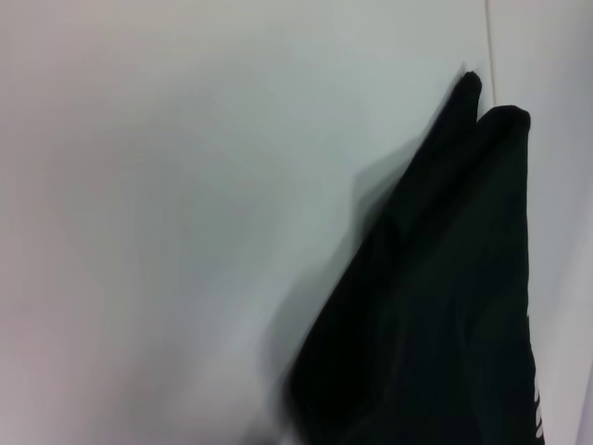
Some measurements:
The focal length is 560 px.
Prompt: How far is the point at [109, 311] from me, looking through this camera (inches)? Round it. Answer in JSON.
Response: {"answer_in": 5}

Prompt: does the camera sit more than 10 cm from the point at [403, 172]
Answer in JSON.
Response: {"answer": true}

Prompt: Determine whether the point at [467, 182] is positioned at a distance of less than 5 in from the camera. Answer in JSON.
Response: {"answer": false}

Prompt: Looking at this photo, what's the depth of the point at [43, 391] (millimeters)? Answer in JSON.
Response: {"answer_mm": 112}

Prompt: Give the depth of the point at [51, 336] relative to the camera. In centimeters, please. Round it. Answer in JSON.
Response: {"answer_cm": 11}

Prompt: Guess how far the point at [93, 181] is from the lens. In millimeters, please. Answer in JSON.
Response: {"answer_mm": 116}

